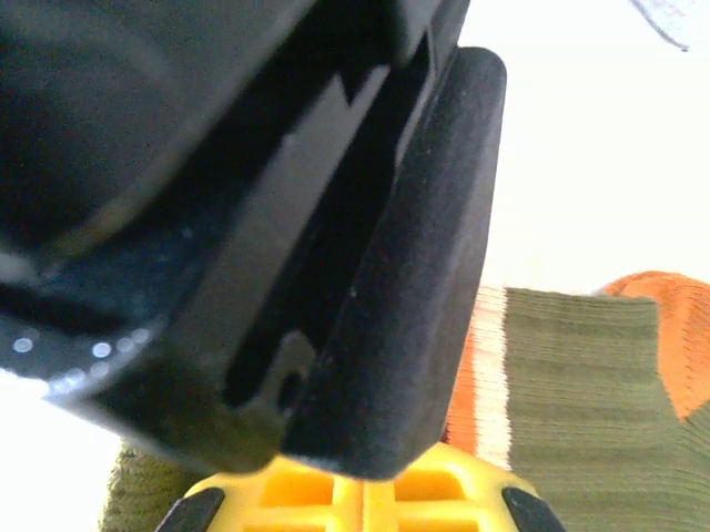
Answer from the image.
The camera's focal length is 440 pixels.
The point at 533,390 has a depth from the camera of 5.6 inches.
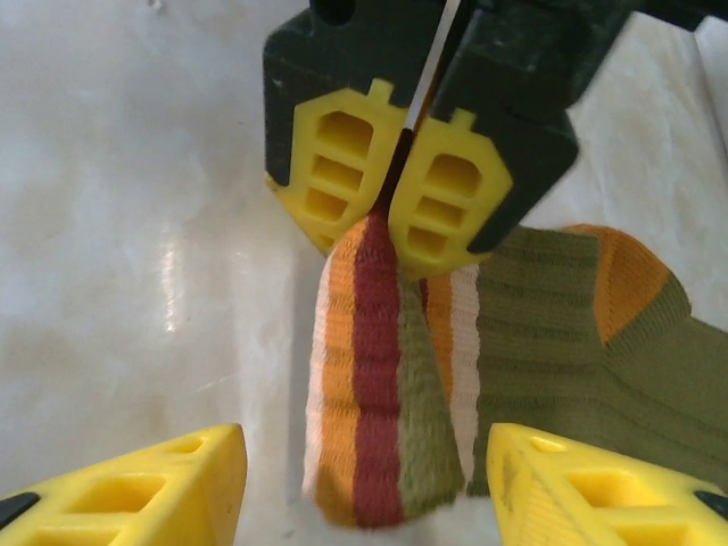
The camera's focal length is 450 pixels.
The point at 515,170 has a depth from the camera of 3.0 inches.
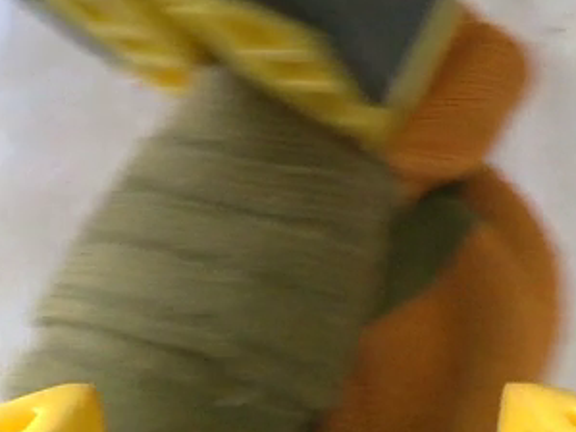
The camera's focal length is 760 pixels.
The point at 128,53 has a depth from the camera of 5.1 inches.
